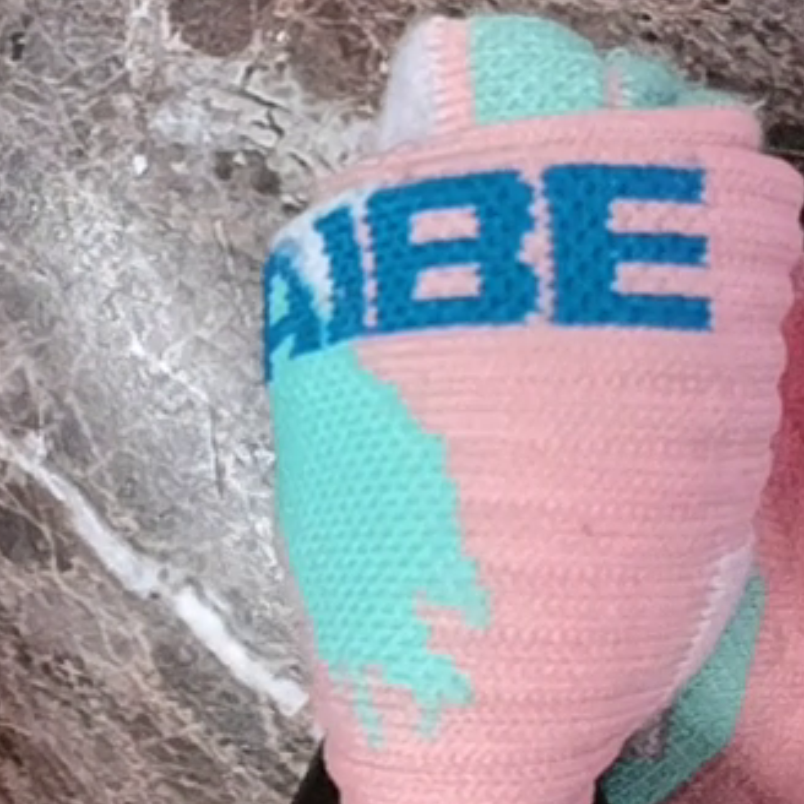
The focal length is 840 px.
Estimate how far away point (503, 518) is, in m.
0.059
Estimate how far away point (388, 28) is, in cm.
11.3
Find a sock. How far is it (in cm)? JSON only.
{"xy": [528, 310], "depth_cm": 6.0}
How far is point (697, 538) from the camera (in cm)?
6.0
